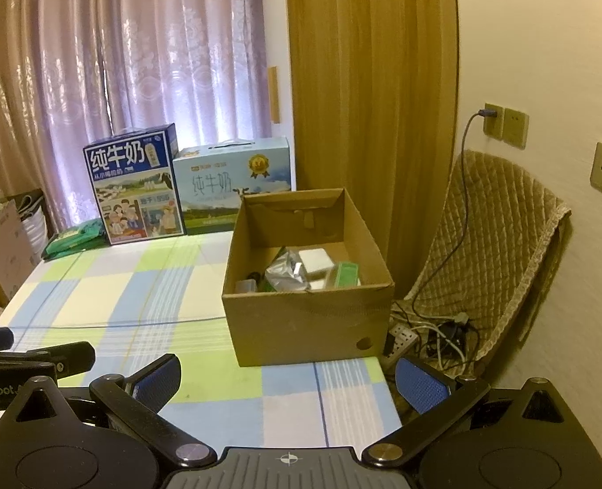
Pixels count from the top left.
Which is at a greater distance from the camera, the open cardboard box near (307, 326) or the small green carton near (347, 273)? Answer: The small green carton.
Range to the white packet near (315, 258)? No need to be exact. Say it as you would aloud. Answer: Sixty-one centimetres.
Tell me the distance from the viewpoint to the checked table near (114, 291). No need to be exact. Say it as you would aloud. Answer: Sixty centimetres.
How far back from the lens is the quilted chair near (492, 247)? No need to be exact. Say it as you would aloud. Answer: Seventy centimetres.
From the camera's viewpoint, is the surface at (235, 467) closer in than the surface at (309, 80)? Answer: Yes.
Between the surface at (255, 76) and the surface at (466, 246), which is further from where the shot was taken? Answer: The surface at (255, 76).
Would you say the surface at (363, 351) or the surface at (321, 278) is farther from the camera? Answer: The surface at (321, 278).
